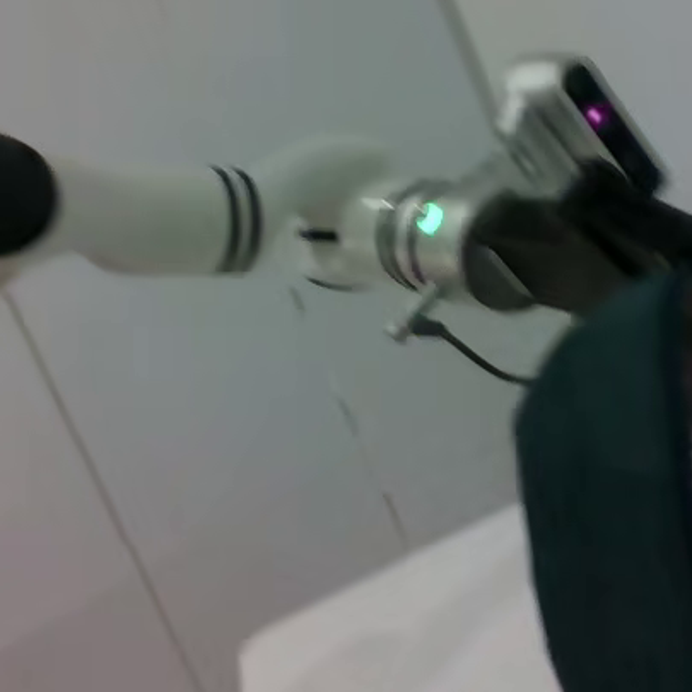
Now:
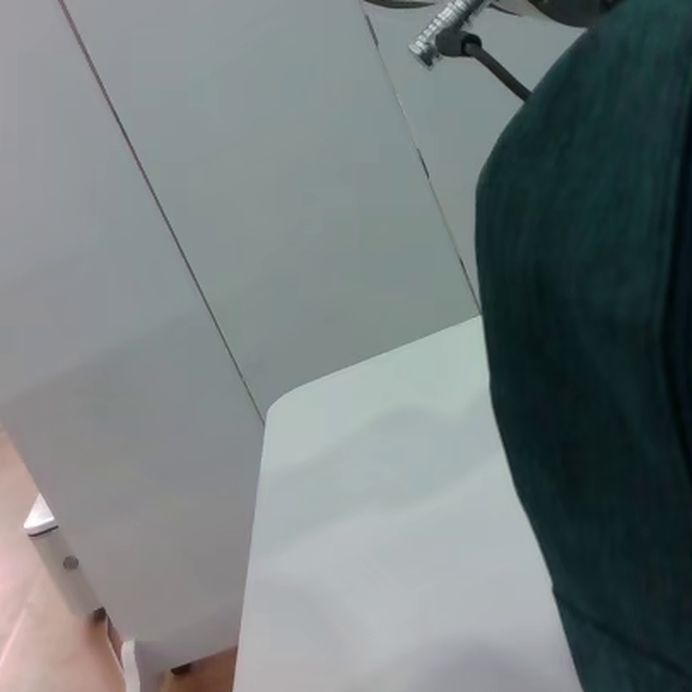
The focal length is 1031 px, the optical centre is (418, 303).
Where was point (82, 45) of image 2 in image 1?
[25, 326]
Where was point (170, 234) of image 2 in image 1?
[105, 500]
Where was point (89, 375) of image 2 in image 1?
[19, 652]
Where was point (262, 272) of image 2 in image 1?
[197, 530]
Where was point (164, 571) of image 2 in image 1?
out of view
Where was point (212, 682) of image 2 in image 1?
out of view
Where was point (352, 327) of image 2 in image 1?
[288, 579]
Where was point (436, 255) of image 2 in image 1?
[366, 501]
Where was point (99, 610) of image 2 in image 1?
out of view
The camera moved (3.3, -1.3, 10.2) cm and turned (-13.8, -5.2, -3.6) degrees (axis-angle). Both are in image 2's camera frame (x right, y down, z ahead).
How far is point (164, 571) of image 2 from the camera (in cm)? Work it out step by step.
Match in image 1: out of view, so can't triangulate
Depth ≈ 171.0 cm
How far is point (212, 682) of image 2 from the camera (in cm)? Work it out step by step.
Match in image 1: out of view, so can't triangulate
Depth ≈ 176.9 cm
